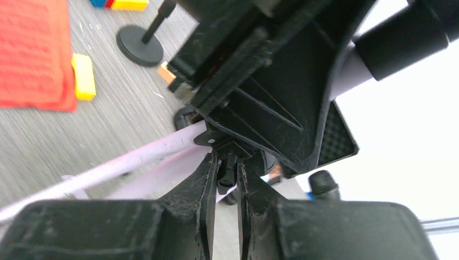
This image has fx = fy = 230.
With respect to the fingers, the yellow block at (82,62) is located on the left.
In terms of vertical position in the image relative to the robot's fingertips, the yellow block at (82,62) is further up.
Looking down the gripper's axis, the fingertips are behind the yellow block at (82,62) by 25.6 cm.
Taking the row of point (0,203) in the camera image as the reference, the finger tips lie above it.
